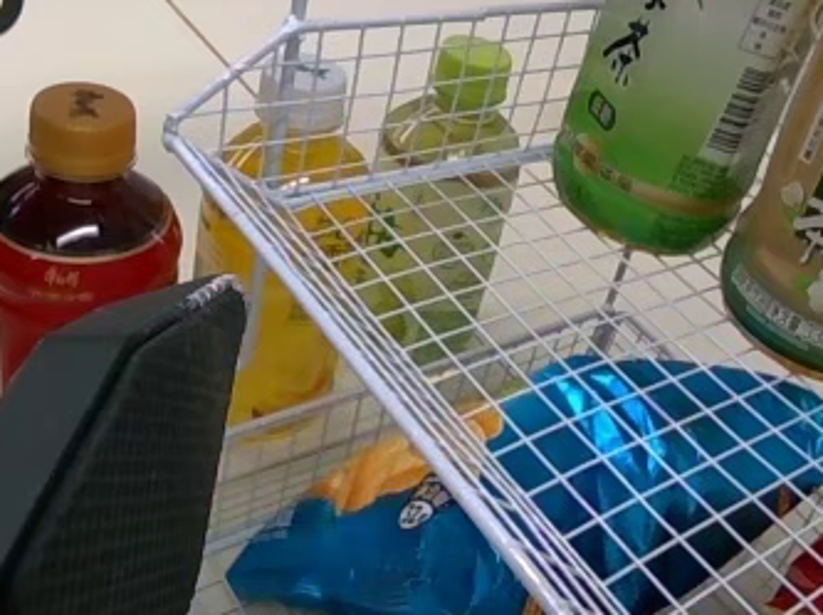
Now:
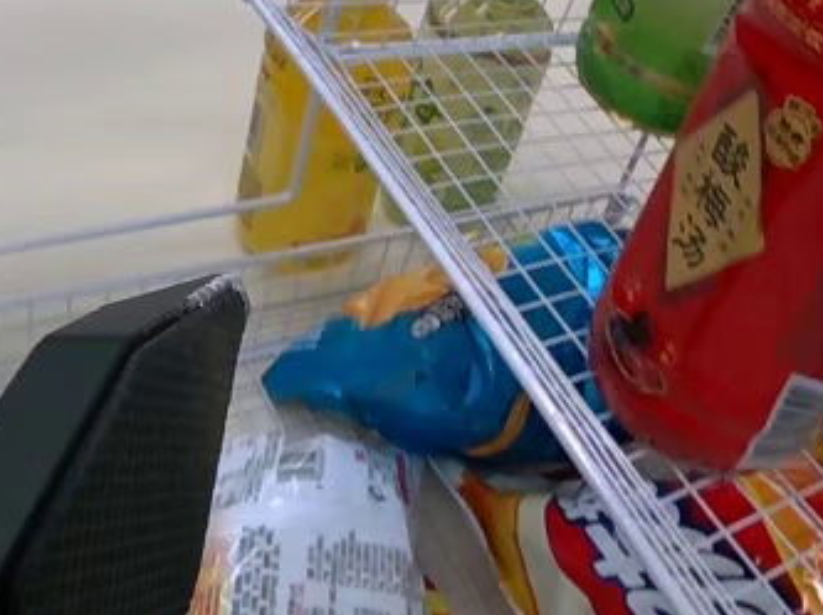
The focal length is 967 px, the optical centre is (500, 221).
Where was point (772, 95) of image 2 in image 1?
moved
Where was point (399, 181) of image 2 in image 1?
[368, 358]
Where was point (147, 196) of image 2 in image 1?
hidden
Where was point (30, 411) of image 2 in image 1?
on the gripper
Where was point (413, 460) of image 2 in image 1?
out of view
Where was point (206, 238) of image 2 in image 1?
hidden
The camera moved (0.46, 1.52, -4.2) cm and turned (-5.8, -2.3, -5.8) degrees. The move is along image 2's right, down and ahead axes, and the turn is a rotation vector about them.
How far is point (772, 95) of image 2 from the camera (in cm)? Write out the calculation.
In image 1: it moved, so can't triangulate
Estimated depth ≈ 17.2 cm
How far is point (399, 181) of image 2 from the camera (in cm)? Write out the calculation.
In image 1: (368, 358)
Lens distortion: small
With the camera's turn undone = (368, 358) rotated by (5.8, 2.3, 5.8) degrees = (400, 247)
Disparity in y = 247 - 181 = 66 px
Pixels from centre = 247 - 221 = 26 px
Depth = (focal length * move down - pixels from centre * move ahead) / disparity = (967 * 1.52 - 26 * (-4.2)) / 66 = (1469.84 - (-109.2)) / 66 = 1579.04 / 66 = 23.9 cm
